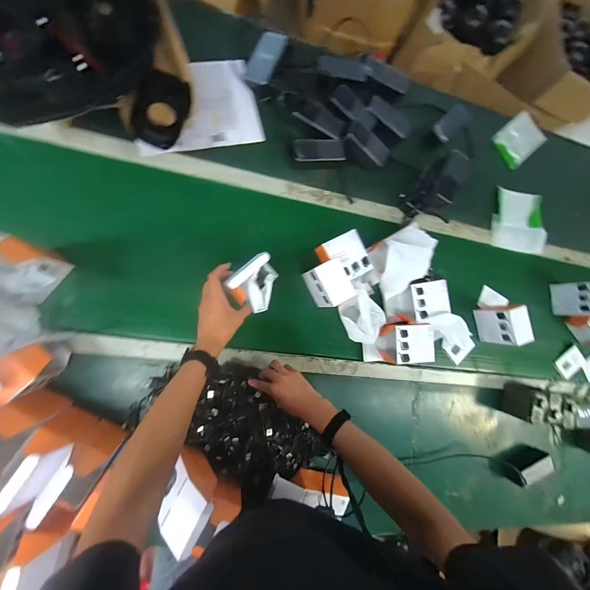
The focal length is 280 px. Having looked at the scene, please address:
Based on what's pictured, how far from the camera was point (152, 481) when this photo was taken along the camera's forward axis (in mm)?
325

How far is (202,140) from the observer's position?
657 mm

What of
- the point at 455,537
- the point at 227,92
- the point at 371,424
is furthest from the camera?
the point at 371,424

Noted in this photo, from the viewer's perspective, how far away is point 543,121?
150.8cm

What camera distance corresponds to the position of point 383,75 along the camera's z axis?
0.740 m

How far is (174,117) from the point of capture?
606 millimetres

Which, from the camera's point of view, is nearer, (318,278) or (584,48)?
(318,278)

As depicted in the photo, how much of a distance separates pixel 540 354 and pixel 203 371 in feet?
3.403

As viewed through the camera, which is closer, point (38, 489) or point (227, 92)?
point (38, 489)

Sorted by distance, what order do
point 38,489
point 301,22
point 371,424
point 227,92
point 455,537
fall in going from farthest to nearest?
point 301,22
point 371,424
point 227,92
point 38,489
point 455,537

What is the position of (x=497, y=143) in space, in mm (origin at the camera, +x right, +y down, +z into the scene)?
(656, -492, 899)

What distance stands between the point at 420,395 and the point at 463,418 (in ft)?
0.520

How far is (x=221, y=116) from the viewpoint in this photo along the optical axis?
66.8cm

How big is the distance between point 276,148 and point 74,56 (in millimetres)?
410

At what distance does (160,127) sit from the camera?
1.971ft

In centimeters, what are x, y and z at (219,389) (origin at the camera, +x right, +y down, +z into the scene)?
(-16.9, 21.0, 61.9)

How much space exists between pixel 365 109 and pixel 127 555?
940mm

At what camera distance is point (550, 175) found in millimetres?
1201

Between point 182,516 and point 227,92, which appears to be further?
point 227,92

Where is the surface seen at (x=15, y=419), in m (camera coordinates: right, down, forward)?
(-0.457, 0.204, 0.453)

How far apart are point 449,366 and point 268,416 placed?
544mm

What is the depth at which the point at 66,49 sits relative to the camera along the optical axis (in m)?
0.486

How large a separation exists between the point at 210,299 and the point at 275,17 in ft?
5.188
